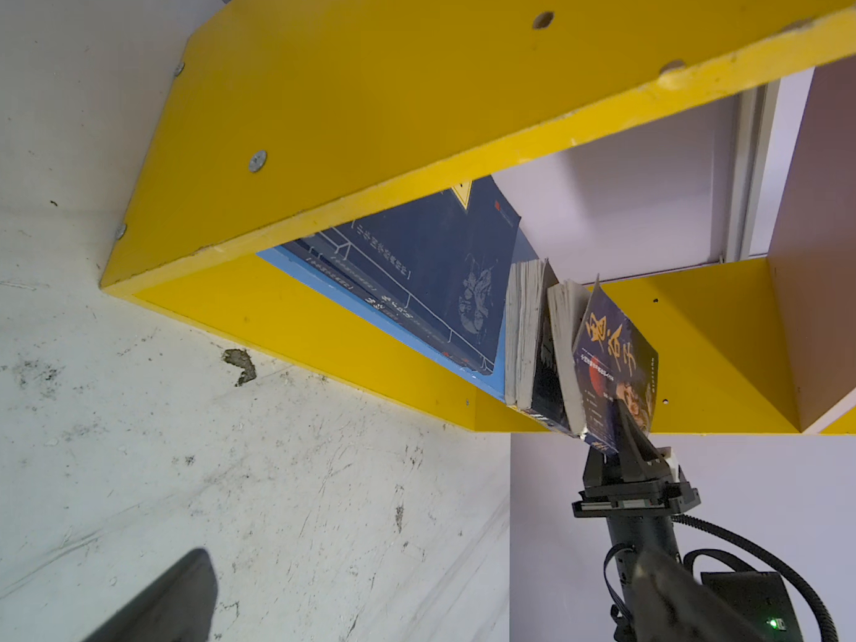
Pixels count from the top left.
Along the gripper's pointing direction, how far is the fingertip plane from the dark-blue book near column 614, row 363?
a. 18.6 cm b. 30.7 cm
b
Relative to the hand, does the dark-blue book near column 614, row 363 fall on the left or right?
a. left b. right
b
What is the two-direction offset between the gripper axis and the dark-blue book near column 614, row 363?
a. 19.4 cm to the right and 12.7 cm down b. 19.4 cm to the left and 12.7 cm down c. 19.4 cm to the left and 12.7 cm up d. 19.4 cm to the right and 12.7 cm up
a
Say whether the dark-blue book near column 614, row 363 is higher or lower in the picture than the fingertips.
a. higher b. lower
a
